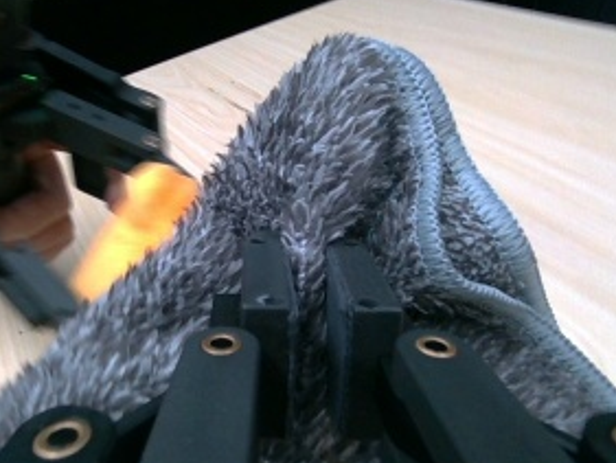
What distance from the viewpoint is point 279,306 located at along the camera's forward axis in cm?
7.2

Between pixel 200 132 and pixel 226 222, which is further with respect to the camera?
pixel 200 132

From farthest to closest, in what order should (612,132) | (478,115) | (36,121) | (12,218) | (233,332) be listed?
1. (478,115)
2. (612,132)
3. (12,218)
4. (36,121)
5. (233,332)

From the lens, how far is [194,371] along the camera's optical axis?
0.203 feet

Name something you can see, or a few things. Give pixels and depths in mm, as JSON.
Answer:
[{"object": "grey cloth", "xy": [358, 189], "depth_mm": 91}]

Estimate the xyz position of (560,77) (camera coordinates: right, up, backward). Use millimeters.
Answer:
(208, 128, -422)

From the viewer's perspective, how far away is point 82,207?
33.9 centimetres

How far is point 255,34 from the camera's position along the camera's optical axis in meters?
0.584

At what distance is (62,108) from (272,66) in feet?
1.171

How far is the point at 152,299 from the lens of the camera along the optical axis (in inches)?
3.36

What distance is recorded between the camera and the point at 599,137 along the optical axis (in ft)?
1.152

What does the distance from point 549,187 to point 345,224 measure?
0.263 m

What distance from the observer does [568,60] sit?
0.444 meters

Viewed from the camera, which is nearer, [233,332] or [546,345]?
[233,332]

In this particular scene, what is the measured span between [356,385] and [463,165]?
0.164 feet

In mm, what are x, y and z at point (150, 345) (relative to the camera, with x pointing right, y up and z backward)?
(-28, -21, -83)

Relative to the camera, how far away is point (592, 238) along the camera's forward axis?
0.279m
